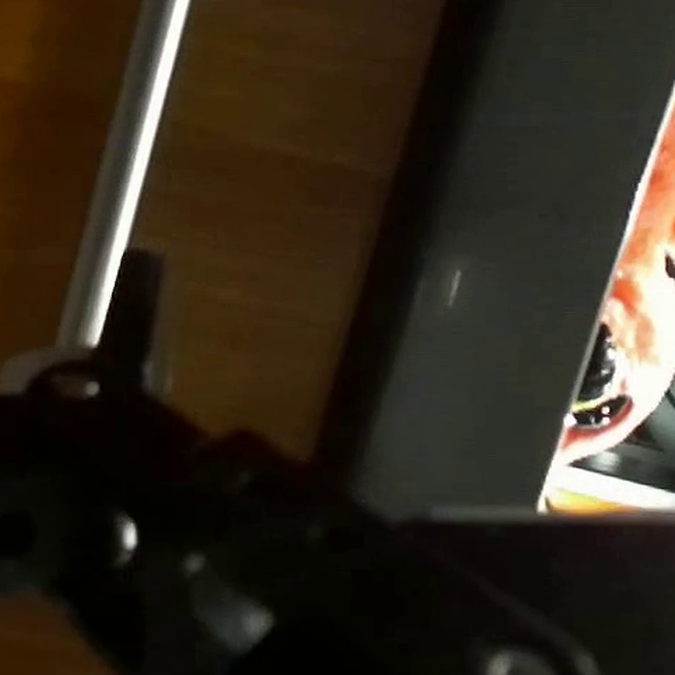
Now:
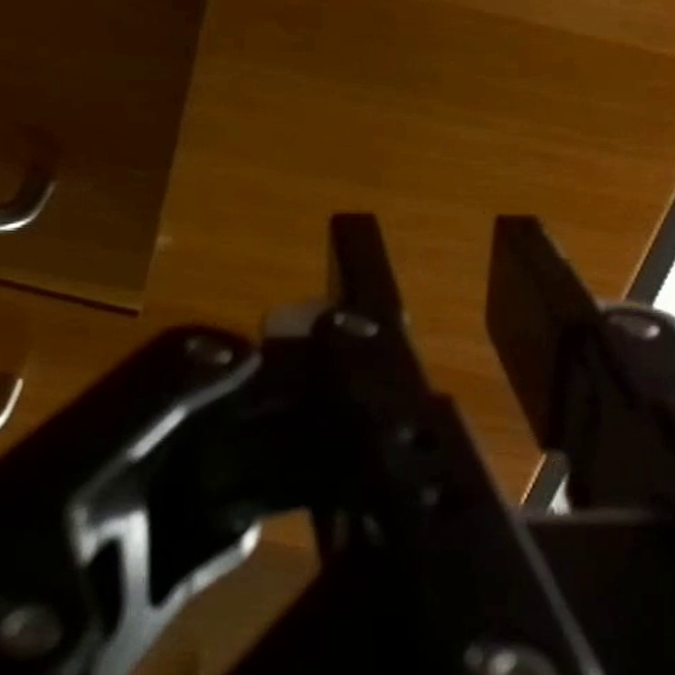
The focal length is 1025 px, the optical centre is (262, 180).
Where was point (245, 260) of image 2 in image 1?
out of view
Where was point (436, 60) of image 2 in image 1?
out of view
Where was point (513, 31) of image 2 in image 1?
out of view
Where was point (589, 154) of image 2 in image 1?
out of view
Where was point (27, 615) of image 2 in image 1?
on the gripper
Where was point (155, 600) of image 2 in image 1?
on the gripper
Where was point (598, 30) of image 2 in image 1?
out of view
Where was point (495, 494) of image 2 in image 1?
on the gripper
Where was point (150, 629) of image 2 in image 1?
on the gripper
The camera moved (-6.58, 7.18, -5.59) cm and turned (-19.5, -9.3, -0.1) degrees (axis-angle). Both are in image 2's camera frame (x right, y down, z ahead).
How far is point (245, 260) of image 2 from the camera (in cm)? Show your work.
In image 1: out of view, so can't triangulate
Depth by eye ≈ 25.2 cm
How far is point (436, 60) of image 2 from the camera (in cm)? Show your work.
In image 1: out of view, so can't triangulate
Depth by eye ≈ 22.4 cm
